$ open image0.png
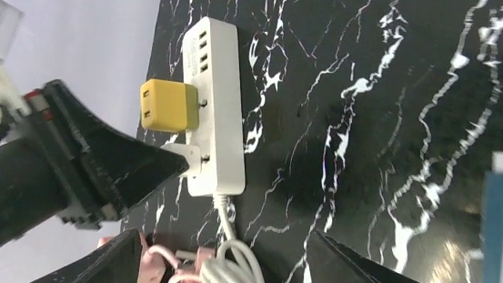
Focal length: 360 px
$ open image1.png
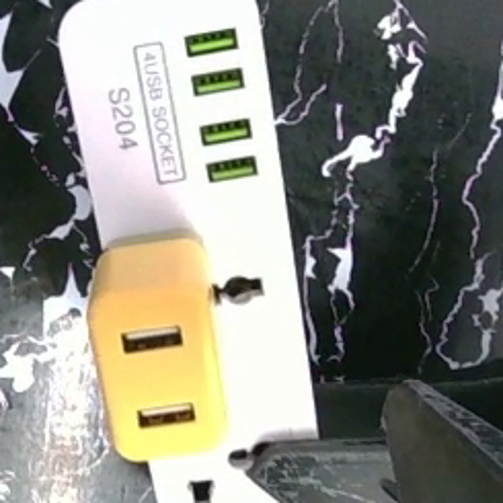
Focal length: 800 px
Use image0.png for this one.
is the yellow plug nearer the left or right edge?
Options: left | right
left
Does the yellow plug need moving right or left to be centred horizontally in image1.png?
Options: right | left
right
